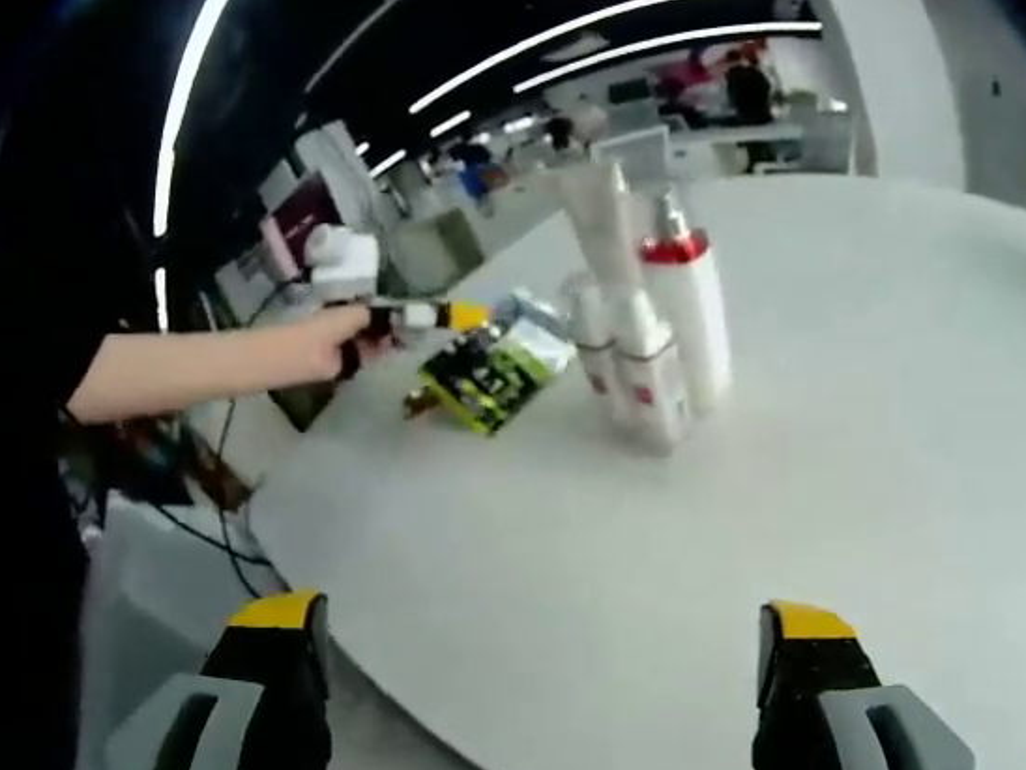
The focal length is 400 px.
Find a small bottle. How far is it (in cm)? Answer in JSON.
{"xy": [646, 351], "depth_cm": 21.0}
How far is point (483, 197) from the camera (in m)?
2.560
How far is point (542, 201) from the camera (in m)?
2.376
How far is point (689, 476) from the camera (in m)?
0.239
